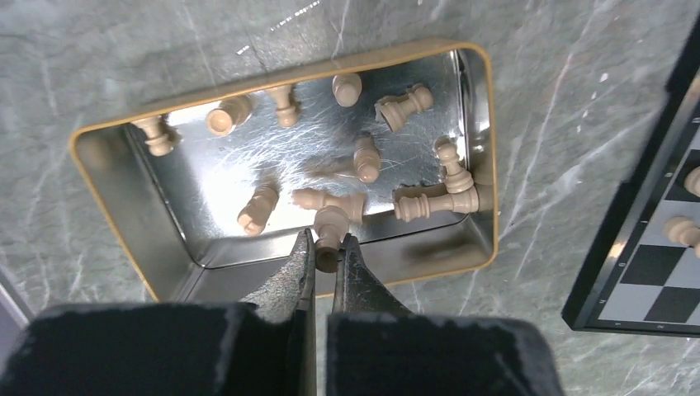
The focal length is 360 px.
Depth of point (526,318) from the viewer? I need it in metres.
0.273 m
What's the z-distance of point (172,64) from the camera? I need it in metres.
0.191 m
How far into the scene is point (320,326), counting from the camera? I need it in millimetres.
40 mm
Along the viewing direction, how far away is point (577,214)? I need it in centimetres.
23.3 cm
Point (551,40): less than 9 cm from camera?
No
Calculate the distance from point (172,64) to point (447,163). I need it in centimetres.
16.1 cm
